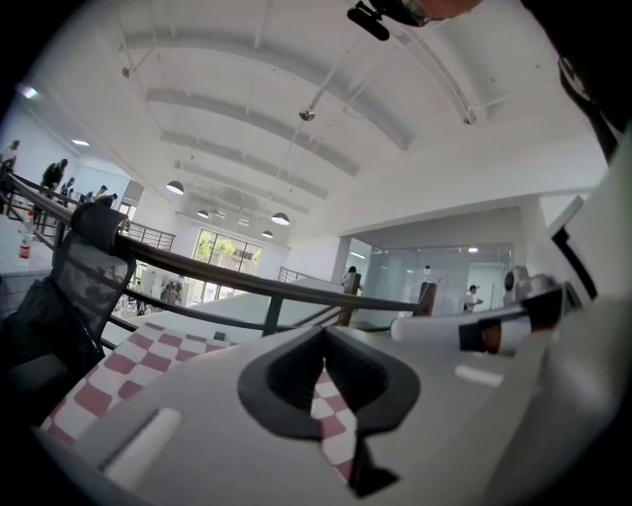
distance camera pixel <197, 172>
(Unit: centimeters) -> about 372 centimeters
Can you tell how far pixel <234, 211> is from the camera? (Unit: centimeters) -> about 536 centimeters
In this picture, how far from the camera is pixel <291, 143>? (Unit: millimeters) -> about 2157 millimeters
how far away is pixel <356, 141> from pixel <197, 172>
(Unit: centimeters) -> about 487 centimeters
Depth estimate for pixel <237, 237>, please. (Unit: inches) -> about 212 inches
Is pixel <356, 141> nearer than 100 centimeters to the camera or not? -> nope
